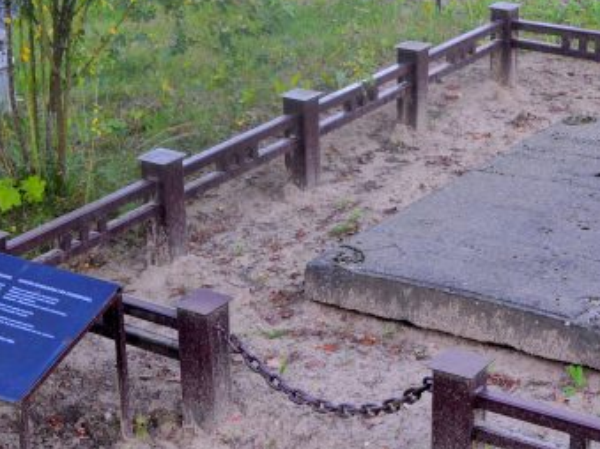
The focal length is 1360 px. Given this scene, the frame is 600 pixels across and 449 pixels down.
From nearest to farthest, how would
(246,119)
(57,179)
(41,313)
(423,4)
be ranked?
1. (41,313)
2. (57,179)
3. (246,119)
4. (423,4)

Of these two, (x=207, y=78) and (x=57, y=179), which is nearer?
(x=57, y=179)

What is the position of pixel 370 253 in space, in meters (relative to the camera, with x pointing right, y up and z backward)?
(0.32, -0.13, -6.15)

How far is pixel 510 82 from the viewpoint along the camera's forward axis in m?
9.01

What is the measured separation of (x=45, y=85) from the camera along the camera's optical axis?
7194 mm

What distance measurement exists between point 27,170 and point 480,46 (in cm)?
346

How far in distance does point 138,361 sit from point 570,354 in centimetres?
179

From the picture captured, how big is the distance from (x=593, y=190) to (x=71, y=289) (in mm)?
3005

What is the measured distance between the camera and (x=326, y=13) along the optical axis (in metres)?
10.5

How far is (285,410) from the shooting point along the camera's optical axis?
209 inches

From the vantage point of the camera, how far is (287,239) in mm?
6927

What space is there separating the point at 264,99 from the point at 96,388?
11.8 ft

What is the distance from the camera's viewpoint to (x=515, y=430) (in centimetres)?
503

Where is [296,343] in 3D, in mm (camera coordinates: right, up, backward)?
(-12, -510, -5862)

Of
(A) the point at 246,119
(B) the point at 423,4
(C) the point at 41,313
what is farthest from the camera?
(B) the point at 423,4

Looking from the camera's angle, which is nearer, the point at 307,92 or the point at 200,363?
the point at 200,363

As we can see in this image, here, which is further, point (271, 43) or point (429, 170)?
point (271, 43)

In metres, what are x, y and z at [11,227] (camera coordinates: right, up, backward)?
(-1.41, -0.01, -6.92)

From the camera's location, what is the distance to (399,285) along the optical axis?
5.85m

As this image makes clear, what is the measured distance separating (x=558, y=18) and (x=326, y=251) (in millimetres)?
4630

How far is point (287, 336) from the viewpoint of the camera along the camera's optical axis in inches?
233

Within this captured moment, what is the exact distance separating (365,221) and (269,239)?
20.3 inches

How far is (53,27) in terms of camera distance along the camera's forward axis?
6943 millimetres
